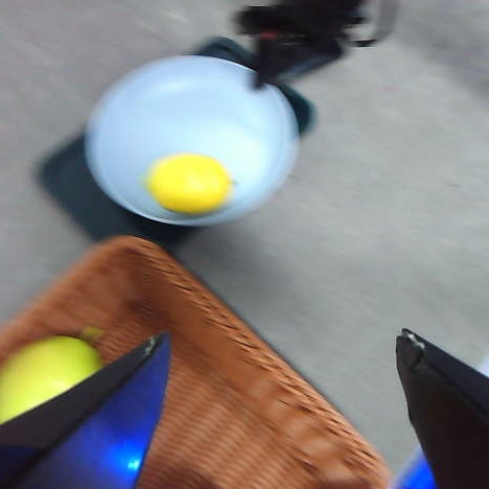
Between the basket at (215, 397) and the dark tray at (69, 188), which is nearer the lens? the basket
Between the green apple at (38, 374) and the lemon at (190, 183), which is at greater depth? the lemon
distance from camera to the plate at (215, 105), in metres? 0.535m
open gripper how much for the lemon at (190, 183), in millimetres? 55mm
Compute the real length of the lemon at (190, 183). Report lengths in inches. 3.3in
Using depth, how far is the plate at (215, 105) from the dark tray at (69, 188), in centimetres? 18.1cm
